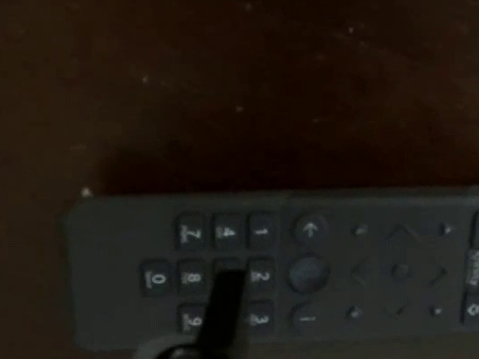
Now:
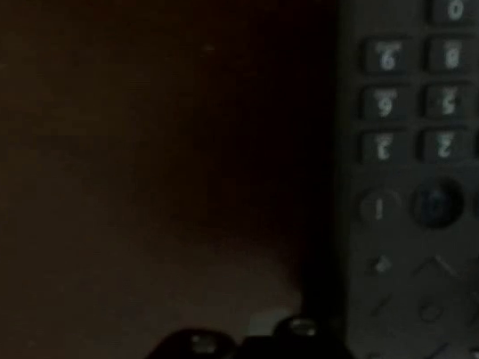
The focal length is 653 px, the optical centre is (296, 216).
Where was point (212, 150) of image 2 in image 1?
[252, 189]
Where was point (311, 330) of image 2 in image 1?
on the gripper
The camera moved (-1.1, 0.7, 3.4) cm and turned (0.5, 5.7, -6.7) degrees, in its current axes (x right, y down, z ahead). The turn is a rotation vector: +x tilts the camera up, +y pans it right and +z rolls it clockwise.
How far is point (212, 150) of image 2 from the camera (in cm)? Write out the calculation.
In image 1: (252, 189)
Lens distortion: small
Without the rotation = (252, 189) rotated by (-0.5, -5.7, 6.7) degrees = (189, 186)
Shift in y = 186 - 150 = 36 px
Pixels from centre = 186 - 216 = -30 px
Depth = (focal length · move down - pixels from centre · move ahead) / shift = (653 · 0.7 - (-30) · 3.4) / 36 = (457.1 - (-102)) / 36 = 559.1 / 36 = 15.5 cm
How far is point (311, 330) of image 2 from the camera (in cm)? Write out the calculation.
In image 1: it moves with the camera, so can't triangulate
Depth ≈ 12.4 cm
